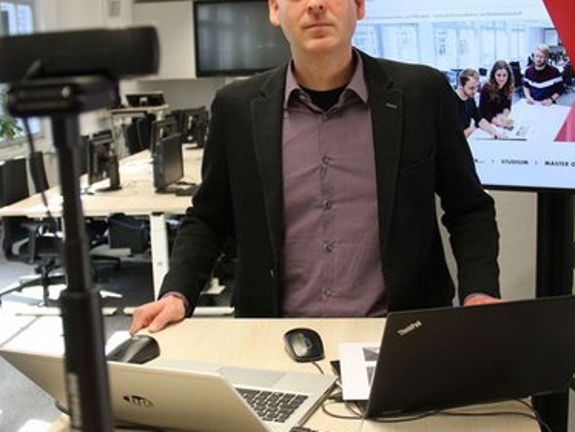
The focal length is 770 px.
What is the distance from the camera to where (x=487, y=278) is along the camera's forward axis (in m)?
1.70

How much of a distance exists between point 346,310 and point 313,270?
124 mm

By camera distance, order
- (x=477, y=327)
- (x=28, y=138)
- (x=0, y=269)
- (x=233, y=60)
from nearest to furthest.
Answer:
(x=28, y=138)
(x=477, y=327)
(x=0, y=269)
(x=233, y=60)

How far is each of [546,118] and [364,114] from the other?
450 mm

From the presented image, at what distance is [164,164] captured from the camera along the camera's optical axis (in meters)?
5.28

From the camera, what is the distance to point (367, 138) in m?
1.83

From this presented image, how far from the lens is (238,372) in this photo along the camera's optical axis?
1.47m

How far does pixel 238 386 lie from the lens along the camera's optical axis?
4.63 ft

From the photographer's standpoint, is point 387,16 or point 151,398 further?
point 387,16

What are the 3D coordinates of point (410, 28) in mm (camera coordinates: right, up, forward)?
(331, 502, 2034)

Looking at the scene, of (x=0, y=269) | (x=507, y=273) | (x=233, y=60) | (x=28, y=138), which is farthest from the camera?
(x=233, y=60)

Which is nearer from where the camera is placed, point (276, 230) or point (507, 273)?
point (276, 230)

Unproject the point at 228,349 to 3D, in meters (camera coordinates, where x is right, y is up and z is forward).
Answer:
(-0.12, -0.28, 1.63)

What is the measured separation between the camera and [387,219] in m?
1.79

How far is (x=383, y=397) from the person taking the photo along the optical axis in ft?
4.12

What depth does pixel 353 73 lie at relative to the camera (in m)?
1.86

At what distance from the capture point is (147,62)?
21.6 inches

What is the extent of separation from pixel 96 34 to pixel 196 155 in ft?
23.1

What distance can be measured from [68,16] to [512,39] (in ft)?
32.2

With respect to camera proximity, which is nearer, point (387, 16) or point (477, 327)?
point (477, 327)

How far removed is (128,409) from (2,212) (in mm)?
4135

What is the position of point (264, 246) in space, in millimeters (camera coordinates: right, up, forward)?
(-55, -73, 1878)

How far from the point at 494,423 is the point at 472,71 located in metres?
1.01
